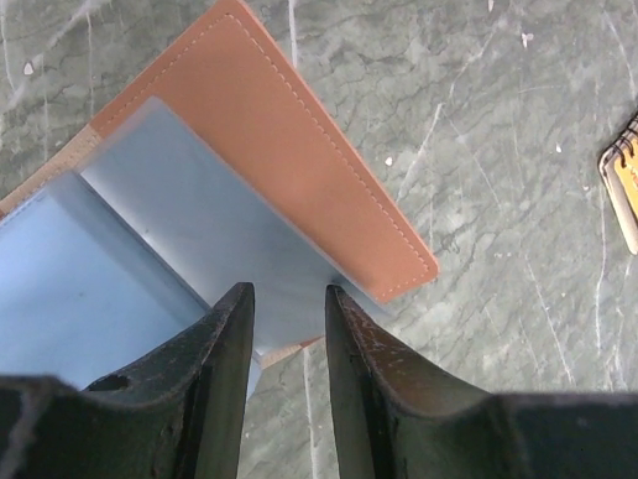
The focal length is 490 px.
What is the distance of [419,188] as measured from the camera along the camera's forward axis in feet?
0.778

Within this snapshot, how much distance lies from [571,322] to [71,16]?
1.004 ft

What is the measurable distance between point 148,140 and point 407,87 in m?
0.137

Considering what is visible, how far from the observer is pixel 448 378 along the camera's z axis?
8.3 cm

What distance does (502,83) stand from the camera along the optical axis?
272 millimetres

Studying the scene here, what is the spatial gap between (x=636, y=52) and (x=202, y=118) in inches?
13.67

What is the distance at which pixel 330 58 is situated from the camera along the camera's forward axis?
0.691ft

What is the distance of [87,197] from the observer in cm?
15.0

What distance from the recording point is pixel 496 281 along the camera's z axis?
0.266 m

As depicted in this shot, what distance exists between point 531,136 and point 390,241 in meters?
0.168

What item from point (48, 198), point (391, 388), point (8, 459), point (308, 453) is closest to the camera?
point (8, 459)

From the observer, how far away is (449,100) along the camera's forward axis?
0.817 feet

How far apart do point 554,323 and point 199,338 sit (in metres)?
0.256

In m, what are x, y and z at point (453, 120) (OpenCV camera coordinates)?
(0.068, -0.061, 0.250)

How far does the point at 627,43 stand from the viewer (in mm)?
345

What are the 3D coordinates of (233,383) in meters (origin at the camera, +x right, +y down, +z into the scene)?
(-0.018, 0.030, 0.101)

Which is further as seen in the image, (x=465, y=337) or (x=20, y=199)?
(x=465, y=337)

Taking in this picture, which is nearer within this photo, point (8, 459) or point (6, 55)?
point (8, 459)

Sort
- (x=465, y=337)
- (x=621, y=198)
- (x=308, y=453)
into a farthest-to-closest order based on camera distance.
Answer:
(x=621, y=198)
(x=465, y=337)
(x=308, y=453)

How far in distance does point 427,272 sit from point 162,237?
0.296 feet

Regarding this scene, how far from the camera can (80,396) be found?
0.128ft

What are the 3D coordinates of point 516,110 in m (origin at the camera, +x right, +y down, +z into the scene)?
(0.111, -0.073, 0.278)
